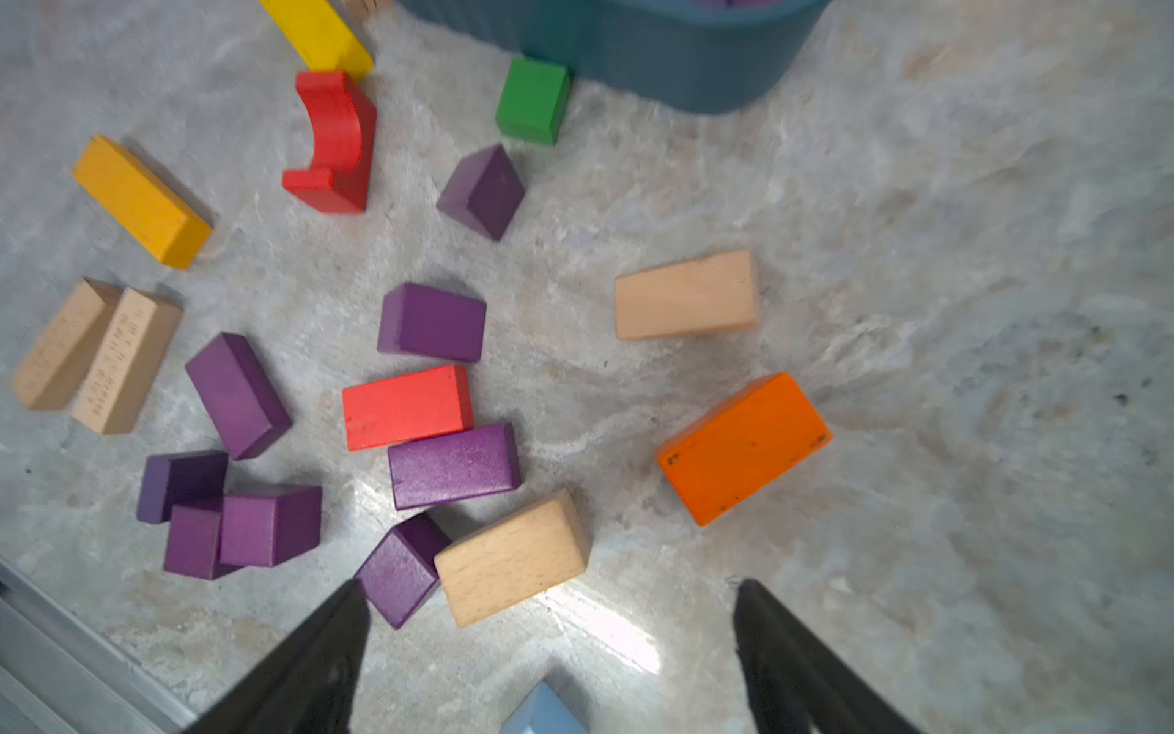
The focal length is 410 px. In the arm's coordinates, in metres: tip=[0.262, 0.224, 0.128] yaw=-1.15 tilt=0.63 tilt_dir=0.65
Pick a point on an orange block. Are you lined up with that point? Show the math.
Orange block: pixel (764, 429)
Where the gripper would land, going straight down: (600, 510)
Gap right in the picture ≈ 0.070 m
Gap up in the picture ≈ 0.037 m
Picture right, in the arm's axes = (cos(yaw), sin(yaw)) = (cos(-1.15), sin(-1.15)) = (0.408, -0.913)
Picture up, in the arm's axes = (-sin(yaw), cos(yaw)) = (0.913, 0.408)
Move = gap right × picture right + gap up × picture up = 0.070 × (0.408, -0.913) + 0.037 × (0.913, 0.408) = (0.062, -0.049) m
Target = tip + move = (0.262, 0.224) + (0.062, -0.049) = (0.324, 0.175) m
Length of the move = √(0.062² + (-0.049)²) = 0.079 m
Lined up (within 0.02 m)? 0.079 ≥ 0.02, so no
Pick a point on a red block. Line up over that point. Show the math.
Red block: pixel (332, 185)
Where the gripper would land, going straight down: (600, 510)
Gap right in the picture ≈ -0.135 m
Gap up in the picture ≈ 0.154 m
Picture right, in the arm's axes = (cos(yaw), sin(yaw)) = (cos(-1.15), sin(-1.15)) = (0.408, -0.913)
Picture up, in the arm's axes = (-sin(yaw), cos(yaw)) = (0.913, 0.408)
Move = gap right × picture right + gap up × picture up = -0.135 × (0.408, -0.913) + 0.154 × (0.913, 0.408) = (0.086, 0.186) m
Target = tip + move = (0.262, 0.224) + (0.086, 0.186) = (0.348, 0.410) m
Length of the move = √(0.086² + 0.186²) = 0.205 m
Lined up before the move (within 0.02 m)? 0.205 ≥ 0.02, so no
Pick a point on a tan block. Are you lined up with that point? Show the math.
Tan block: pixel (694, 296)
Where the gripper would land, going straight down: (600, 510)
Gap right in the picture ≈ 0.046 m
Gap up in the picture ≈ 0.093 m
Picture right, in the arm's axes = (cos(yaw), sin(yaw)) = (cos(-1.15), sin(-1.15)) = (0.408, -0.913)
Picture up, in the arm's axes = (-sin(yaw), cos(yaw)) = (0.913, 0.408)
Move = gap right × picture right + gap up × picture up = 0.046 × (0.408, -0.913) + 0.093 × (0.913, 0.408) = (0.104, -0.004) m
Target = tip + move = (0.262, 0.224) + (0.104, -0.004) = (0.366, 0.220) m
Length of the move = √(0.104² + (-0.004)²) = 0.104 m
Lined up (within 0.02 m)? 0.104 ≥ 0.02, so no
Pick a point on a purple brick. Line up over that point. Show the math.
Purple brick: pixel (246, 411)
Where the gripper would land, going straight down: (600, 510)
Gap right in the picture ≈ -0.190 m
Gap up in the picture ≈ 0.046 m
Picture right, in the arm's axes = (cos(yaw), sin(yaw)) = (cos(-1.15), sin(-1.15)) = (0.408, -0.913)
Picture up, in the arm's axes = (-sin(yaw), cos(yaw)) = (0.913, 0.408)
Move = gap right × picture right + gap up × picture up = -0.190 × (0.408, -0.913) + 0.046 × (0.913, 0.408) = (-0.036, 0.192) m
Target = tip + move = (0.262, 0.224) + (-0.036, 0.192) = (0.226, 0.416) m
Length of the move = √((-0.036)² + 0.192²) = 0.195 m
Lined up before the move (within 0.02 m)? 0.195 ≥ 0.02, so no
